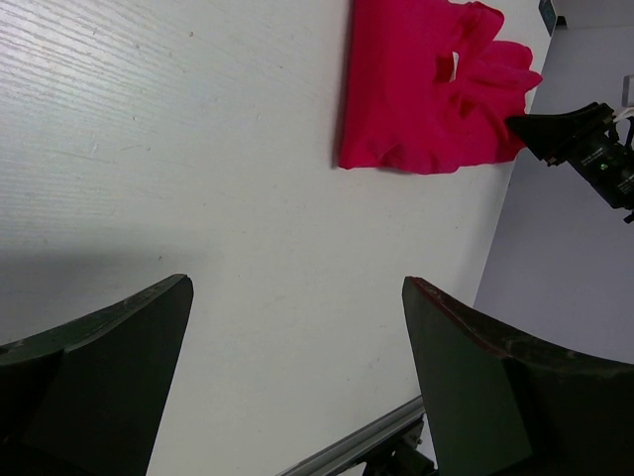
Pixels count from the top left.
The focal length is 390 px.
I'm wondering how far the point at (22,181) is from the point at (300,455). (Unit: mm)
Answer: Around 398 mm.
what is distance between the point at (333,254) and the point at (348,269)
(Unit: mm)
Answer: Around 34 mm.
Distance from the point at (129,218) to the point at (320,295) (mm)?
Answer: Around 208 mm.
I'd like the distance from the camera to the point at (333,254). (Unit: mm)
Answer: Around 386 mm.
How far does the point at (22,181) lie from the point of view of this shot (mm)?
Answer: Around 188 mm.
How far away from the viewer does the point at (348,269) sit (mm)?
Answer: Around 410 mm.
